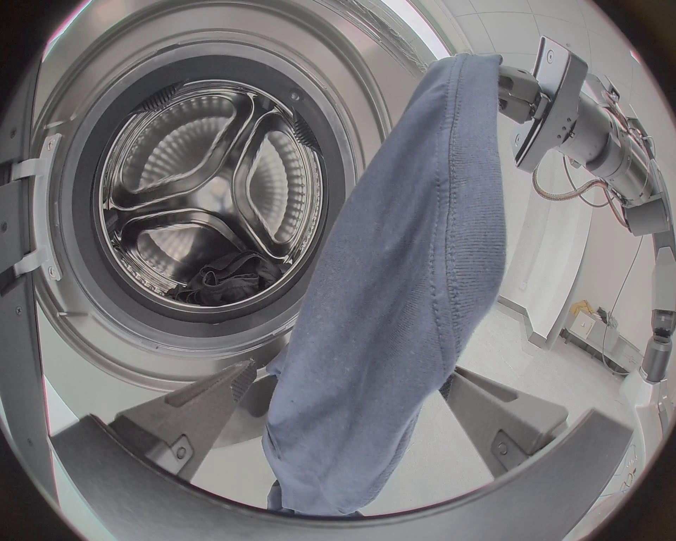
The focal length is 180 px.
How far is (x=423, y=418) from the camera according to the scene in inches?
16.57

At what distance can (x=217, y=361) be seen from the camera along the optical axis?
187 mm

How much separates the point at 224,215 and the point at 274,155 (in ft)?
0.643

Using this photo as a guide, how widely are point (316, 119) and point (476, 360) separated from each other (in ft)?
3.624

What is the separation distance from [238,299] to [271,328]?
2.90 inches

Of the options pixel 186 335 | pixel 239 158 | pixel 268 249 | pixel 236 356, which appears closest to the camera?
pixel 186 335

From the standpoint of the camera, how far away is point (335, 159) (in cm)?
19.2

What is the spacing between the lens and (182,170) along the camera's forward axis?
10.77 inches

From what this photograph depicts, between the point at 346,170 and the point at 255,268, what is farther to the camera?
the point at 255,268

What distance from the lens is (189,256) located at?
1.185ft

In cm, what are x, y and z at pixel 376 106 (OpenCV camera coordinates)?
(4.8, -20.3, 17.7)

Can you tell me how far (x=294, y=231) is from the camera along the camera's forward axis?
51.2 centimetres

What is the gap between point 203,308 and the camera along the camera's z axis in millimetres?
208

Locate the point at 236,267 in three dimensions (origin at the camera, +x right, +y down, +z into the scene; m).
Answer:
(-0.159, -0.003, 0.265)

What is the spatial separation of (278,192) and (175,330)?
0.401 meters

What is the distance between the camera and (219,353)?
18.6 centimetres

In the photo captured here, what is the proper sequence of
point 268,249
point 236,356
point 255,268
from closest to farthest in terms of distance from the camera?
point 236,356 → point 255,268 → point 268,249

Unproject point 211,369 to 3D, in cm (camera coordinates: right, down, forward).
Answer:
(-16.1, 12.9, 18.7)

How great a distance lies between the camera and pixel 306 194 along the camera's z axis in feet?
1.587

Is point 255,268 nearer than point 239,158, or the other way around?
point 255,268

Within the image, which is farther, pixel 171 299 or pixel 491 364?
pixel 491 364

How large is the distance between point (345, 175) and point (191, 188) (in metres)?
0.334

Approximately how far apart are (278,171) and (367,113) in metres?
0.322
